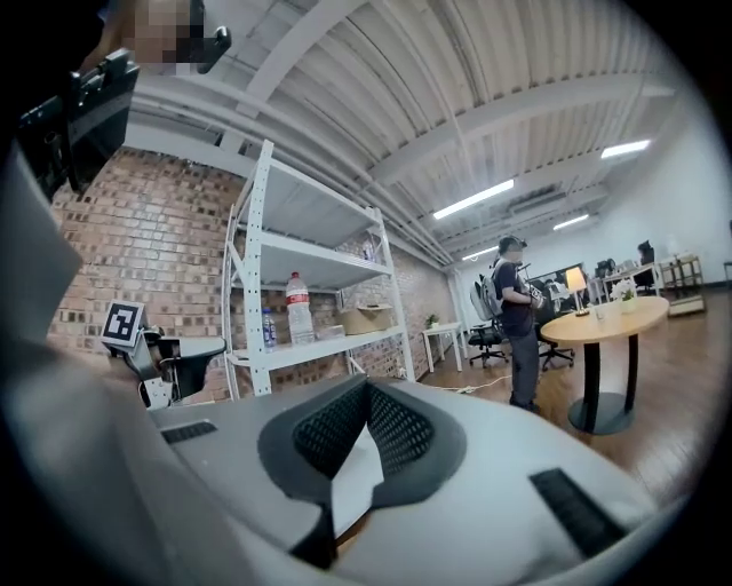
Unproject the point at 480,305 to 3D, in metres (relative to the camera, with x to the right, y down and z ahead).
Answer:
(1.114, 0.161, 1.483)

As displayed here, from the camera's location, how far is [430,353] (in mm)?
2917

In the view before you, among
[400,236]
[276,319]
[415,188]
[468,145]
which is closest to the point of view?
[276,319]

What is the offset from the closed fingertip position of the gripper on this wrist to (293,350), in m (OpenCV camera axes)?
(-0.237, 0.160, 0.440)

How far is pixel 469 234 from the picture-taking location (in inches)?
155.29

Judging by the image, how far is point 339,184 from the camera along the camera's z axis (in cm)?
175.8

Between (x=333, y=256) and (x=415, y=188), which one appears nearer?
(x=333, y=256)

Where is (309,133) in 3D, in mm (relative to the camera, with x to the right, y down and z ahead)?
(-456, -1271, 1102)

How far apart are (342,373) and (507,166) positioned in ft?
12.295

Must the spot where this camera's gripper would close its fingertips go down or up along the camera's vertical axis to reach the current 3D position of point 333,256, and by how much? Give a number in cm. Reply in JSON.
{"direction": "up", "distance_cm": 20.5}

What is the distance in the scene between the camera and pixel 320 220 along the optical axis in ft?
4.048

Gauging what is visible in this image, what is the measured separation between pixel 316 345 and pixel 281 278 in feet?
2.046

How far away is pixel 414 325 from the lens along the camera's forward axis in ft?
9.476

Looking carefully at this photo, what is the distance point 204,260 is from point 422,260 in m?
4.245

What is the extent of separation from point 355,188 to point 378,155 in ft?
1.841

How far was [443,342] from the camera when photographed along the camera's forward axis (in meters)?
3.654

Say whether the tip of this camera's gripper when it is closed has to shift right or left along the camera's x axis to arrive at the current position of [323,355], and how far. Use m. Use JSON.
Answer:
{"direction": "left", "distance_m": 0.154}

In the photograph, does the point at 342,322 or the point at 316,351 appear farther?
the point at 342,322

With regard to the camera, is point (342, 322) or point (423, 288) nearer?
point (342, 322)

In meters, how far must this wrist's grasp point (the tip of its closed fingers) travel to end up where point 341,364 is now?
1.505

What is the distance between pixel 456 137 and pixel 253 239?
2.118 m

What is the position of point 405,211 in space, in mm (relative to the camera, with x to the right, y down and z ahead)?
(622, -1189, 2503)

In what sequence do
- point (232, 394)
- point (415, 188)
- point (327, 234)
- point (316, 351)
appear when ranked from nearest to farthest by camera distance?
1. point (316, 351)
2. point (232, 394)
3. point (327, 234)
4. point (415, 188)

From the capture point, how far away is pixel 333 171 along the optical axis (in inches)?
62.36

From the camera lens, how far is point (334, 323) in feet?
5.066

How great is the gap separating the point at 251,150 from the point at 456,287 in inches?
239.65

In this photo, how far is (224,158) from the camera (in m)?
1.022
